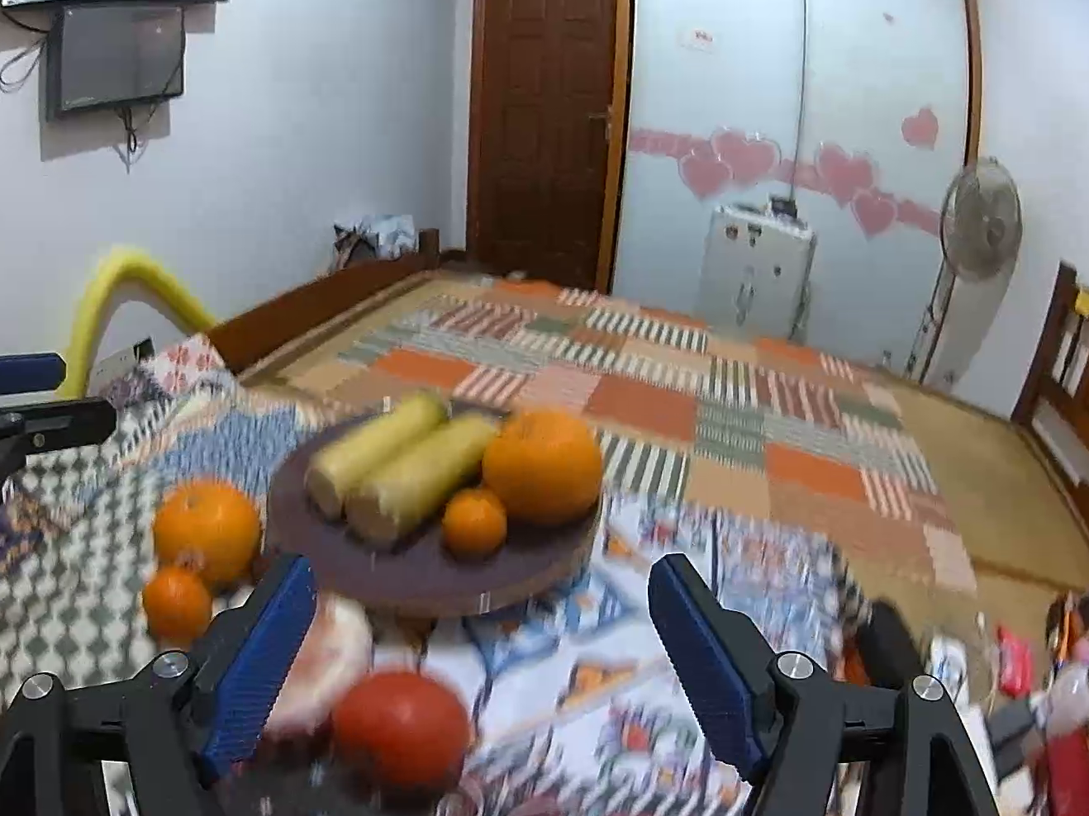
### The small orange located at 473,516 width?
33 millimeters.

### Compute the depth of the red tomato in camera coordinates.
149 millimeters.

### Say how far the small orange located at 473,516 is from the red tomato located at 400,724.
123 millimeters.

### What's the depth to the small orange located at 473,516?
257 millimeters.

